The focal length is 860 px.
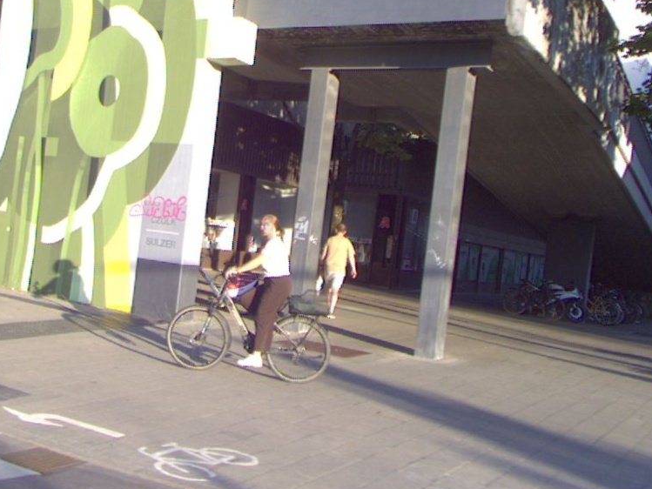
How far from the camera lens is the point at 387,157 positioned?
29544 mm

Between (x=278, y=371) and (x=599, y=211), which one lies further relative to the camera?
(x=599, y=211)

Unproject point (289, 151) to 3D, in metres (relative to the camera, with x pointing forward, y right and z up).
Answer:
(29.69, -1.31, 3.05)

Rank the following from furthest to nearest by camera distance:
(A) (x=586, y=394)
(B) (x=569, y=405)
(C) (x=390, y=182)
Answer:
1. (C) (x=390, y=182)
2. (A) (x=586, y=394)
3. (B) (x=569, y=405)

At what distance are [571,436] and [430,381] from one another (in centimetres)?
245

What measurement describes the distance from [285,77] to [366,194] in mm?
10990

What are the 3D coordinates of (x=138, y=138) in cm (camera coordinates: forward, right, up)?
(1381, -307, 167)

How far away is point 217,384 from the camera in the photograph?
9.23 meters

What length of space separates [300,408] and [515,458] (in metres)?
2.00

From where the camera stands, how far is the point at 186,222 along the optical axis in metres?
13.3

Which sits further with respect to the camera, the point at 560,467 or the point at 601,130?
the point at 601,130

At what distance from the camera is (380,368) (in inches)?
466

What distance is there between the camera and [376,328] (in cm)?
1621

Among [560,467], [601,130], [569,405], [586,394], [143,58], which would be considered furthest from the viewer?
[601,130]

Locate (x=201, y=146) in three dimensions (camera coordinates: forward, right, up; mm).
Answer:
(13433, -1969, 1491)

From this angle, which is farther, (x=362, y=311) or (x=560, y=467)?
(x=362, y=311)

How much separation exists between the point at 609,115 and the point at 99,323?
1040cm

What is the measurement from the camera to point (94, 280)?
14.1 m

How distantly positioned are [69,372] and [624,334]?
18716 mm

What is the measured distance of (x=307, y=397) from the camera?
9.23 m

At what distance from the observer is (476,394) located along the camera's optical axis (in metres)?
10.8

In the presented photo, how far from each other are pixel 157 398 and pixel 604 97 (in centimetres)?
1159

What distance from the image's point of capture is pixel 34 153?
48.6 ft
